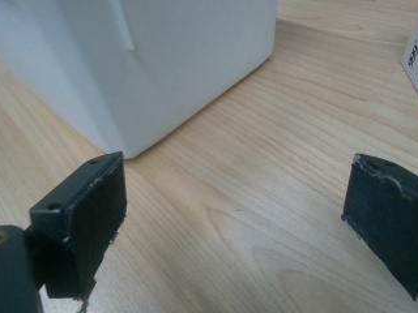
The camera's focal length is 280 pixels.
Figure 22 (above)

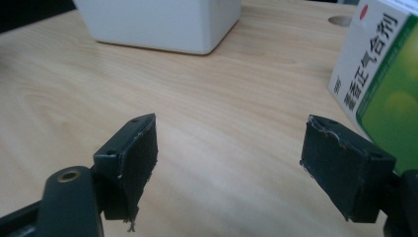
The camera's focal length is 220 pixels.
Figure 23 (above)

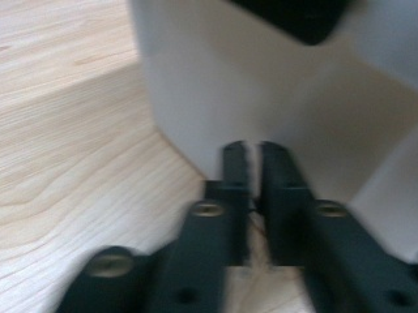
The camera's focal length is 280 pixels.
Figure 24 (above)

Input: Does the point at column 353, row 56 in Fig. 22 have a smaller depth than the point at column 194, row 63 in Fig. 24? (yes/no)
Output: no
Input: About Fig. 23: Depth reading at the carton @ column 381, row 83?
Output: 15.2 cm
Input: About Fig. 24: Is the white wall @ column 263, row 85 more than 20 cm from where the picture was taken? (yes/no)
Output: no
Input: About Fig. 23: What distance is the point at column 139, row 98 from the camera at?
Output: 24.1 cm
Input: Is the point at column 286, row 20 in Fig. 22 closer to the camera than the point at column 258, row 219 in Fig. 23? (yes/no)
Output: no
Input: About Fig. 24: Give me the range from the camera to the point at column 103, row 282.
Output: 5.5 cm
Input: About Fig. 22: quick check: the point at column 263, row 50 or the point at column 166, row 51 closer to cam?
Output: the point at column 166, row 51
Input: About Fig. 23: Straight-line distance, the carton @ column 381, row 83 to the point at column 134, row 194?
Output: 17.6 cm
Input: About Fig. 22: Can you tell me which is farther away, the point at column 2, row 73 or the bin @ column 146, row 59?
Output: the point at column 2, row 73
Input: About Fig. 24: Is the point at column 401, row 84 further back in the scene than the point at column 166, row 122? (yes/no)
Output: no
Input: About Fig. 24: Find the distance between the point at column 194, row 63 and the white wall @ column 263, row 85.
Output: 3.6 cm
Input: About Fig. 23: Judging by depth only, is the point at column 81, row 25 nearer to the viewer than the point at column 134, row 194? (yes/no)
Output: no
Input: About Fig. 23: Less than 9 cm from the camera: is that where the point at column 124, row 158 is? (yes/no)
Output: yes
